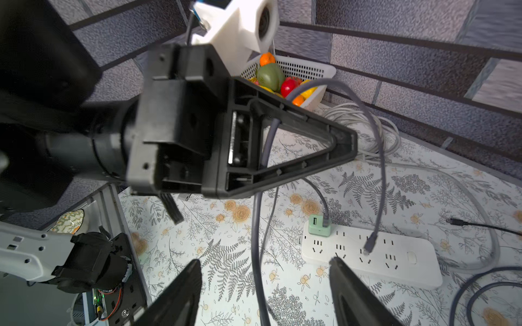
For the tool tip to get to the white power strip at pixel (409, 271), move it 9.7 inches to the right, 8.0 inches down and 5.6 inches forward.
The distance separating the green charger at pixel (319, 225) from the fingertips is 11.0 inches.
